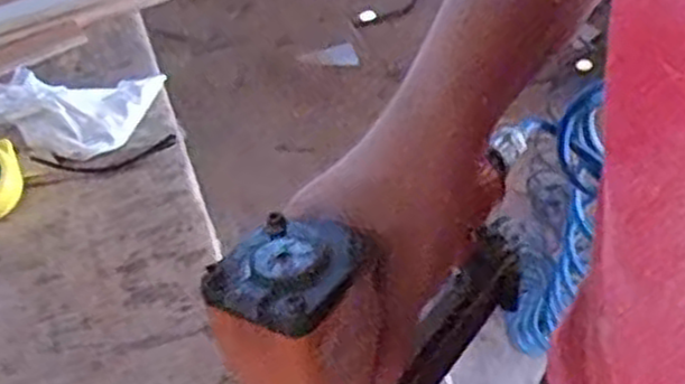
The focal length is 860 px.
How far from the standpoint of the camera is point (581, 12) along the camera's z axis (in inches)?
16.62

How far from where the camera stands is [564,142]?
56.9 centimetres

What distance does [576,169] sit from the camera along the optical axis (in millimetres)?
582

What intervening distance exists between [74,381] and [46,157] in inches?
9.02

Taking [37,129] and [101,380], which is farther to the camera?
[37,129]

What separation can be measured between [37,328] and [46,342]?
1.5cm

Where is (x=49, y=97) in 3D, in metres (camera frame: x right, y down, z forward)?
(-0.251, -0.081, 0.734)

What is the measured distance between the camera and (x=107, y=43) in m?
0.882

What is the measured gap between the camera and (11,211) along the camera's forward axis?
2.262ft

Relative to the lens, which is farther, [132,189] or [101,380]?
[132,189]

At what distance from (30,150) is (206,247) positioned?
190 millimetres

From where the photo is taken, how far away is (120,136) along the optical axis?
749mm

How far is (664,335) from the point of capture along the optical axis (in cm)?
27.3

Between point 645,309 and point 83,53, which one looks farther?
point 83,53

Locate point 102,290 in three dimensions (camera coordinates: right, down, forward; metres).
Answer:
(-0.179, 0.074, 0.636)

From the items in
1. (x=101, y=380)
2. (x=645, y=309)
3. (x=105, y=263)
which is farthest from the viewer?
(x=105, y=263)

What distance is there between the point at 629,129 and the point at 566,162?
1.047 ft

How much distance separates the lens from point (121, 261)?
0.655 m

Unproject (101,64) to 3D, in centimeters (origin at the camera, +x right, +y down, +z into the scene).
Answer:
(-24.6, -13.0, 87.2)

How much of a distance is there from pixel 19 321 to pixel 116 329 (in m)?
0.075

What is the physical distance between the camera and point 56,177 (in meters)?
0.719

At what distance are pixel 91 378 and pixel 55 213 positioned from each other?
0.165m

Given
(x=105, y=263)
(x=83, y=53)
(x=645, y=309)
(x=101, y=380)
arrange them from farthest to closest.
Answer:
(x=83, y=53) > (x=105, y=263) > (x=101, y=380) > (x=645, y=309)
